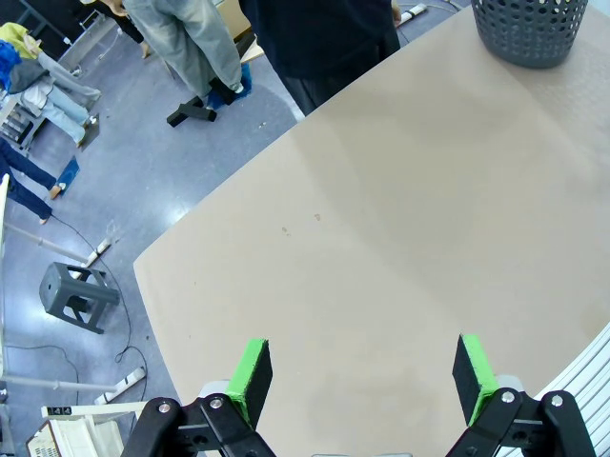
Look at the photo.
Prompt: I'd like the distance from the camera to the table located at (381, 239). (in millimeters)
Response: 482

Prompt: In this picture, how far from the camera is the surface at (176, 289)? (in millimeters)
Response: 592

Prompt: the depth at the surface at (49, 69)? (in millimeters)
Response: 2128

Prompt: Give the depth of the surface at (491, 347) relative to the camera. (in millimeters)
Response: 376

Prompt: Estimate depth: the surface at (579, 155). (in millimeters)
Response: 396

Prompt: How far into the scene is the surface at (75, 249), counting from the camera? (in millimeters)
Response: 2192

